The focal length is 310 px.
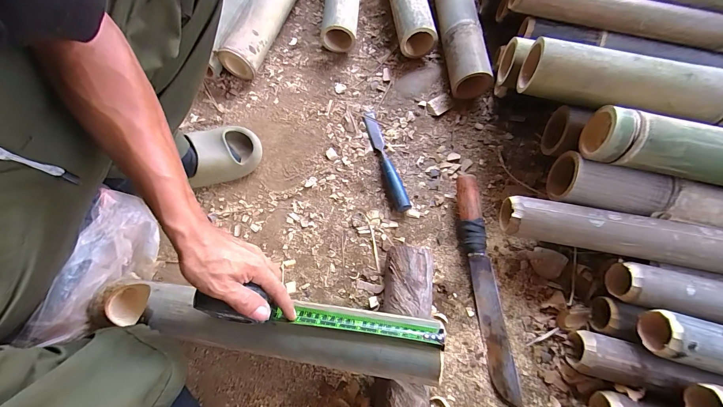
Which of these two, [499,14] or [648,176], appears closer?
[648,176]

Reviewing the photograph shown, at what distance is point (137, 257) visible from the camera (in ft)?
1.660

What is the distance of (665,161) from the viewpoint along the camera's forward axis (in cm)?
39.9

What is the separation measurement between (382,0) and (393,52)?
0.159m

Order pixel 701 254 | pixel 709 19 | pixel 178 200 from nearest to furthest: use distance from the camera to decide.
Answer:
pixel 178 200 → pixel 701 254 → pixel 709 19

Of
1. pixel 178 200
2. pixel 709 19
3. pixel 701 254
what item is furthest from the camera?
pixel 709 19

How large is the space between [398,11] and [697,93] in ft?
1.664

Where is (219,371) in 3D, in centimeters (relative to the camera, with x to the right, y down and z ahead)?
(-21.4, 25.3, 46.4)

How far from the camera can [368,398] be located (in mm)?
439

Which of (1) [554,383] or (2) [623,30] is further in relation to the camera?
(2) [623,30]

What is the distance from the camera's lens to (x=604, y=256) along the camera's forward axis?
47.0cm

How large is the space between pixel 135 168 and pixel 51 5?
130 mm

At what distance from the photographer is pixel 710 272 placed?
0.430 m

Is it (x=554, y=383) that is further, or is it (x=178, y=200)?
(x=554, y=383)

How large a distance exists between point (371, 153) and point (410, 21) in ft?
0.922

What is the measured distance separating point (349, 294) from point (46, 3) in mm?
450

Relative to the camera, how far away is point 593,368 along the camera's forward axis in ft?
1.331

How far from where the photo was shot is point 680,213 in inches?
16.99

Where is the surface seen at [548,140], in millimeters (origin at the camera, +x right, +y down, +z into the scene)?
(317, -106, 522)

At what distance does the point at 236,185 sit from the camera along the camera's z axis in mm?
582

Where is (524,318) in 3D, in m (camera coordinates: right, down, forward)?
(0.250, 0.176, 0.470)

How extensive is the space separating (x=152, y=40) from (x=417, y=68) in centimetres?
49.3

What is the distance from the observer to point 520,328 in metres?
0.466
